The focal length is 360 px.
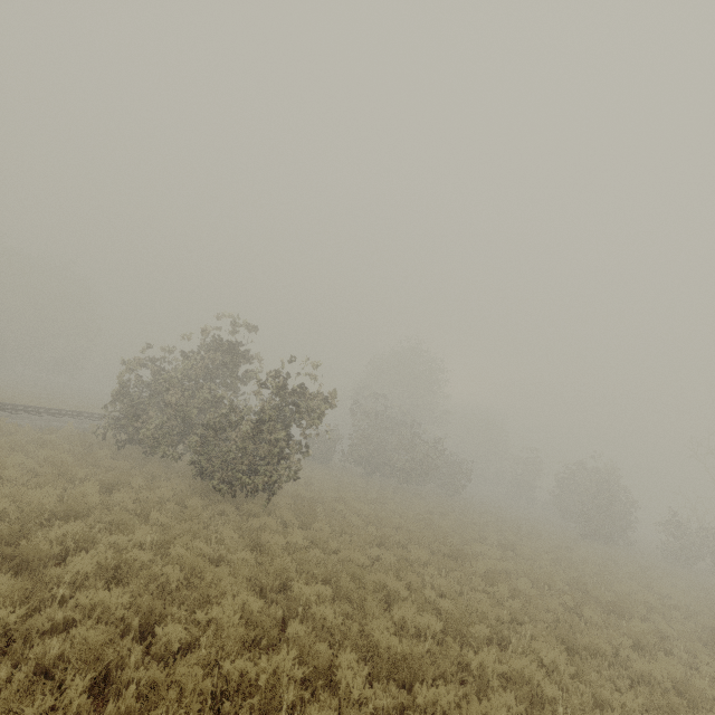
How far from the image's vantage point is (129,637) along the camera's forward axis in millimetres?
4773

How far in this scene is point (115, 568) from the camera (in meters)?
6.28

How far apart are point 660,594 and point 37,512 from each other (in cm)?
2249

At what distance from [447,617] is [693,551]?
28.8m

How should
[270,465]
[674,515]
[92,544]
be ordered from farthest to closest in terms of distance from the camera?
[674,515] → [270,465] → [92,544]

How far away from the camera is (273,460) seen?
12.1m

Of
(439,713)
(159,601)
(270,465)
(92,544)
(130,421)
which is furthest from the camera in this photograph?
(130,421)

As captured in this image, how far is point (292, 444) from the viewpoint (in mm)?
12688

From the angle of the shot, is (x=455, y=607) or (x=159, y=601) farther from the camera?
(x=455, y=607)

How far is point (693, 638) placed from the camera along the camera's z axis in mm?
10250

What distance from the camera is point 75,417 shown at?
21062mm

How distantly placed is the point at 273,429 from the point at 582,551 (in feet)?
64.9

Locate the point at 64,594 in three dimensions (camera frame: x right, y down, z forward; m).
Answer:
(-4.44, 3.60, 5.42)

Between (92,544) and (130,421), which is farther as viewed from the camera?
(130,421)

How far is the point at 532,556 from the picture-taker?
1644 cm

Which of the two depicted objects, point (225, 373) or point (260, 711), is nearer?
point (260, 711)

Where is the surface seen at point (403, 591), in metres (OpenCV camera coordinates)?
(1.04, 5.24, 8.00)

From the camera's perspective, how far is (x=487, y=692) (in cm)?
583

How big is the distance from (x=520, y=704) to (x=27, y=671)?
6.55m

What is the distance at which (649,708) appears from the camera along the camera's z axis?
20.9ft
